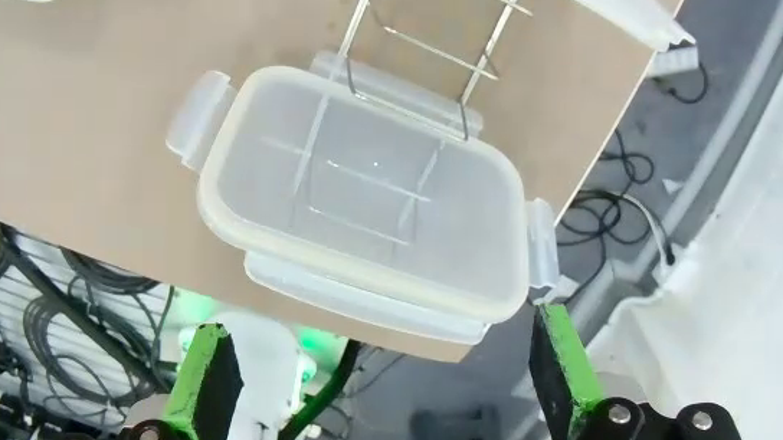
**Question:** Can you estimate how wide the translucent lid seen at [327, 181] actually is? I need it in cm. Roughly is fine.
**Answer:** approximately 18 cm

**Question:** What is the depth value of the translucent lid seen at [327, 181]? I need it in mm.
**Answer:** approximately 271 mm

